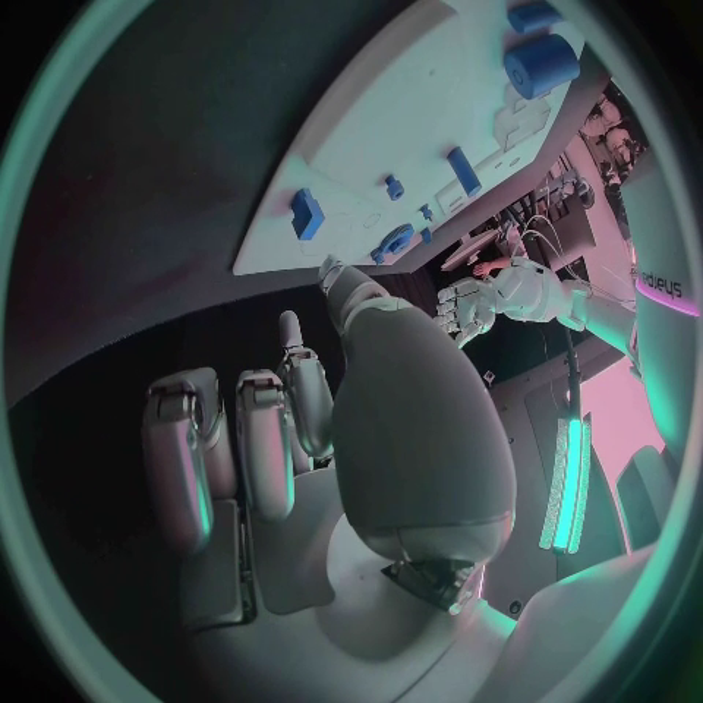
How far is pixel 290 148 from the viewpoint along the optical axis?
91mm

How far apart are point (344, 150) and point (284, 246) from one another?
0.345ft

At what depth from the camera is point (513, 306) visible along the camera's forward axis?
303mm

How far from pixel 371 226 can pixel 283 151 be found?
0.525 ft

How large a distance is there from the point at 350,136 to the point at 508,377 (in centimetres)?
350.7

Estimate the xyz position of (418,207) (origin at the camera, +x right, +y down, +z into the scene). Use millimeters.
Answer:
(102, -165, 244)

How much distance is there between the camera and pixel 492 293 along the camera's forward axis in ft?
1.06

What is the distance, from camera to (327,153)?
89mm

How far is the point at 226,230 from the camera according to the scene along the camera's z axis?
0.395ft

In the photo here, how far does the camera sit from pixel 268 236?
0.15m

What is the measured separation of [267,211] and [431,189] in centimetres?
20.6

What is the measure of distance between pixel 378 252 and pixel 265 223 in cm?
22.0

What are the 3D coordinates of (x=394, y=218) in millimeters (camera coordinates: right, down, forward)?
(66, -146, 246)

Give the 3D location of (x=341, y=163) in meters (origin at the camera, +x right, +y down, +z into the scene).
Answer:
(-0.003, -0.093, 0.102)

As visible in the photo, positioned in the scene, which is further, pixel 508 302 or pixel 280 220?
pixel 508 302

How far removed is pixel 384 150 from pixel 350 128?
37 mm

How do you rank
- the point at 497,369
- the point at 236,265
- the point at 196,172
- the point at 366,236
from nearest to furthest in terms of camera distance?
the point at 196,172 → the point at 236,265 → the point at 366,236 → the point at 497,369

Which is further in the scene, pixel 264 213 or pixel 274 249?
pixel 274 249

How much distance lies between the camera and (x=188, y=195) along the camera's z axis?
0.08 m

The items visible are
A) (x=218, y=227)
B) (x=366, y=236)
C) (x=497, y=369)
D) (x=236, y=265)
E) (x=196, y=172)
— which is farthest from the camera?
(x=497, y=369)

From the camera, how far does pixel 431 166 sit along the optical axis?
0.14 metres

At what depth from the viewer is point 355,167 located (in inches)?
4.36
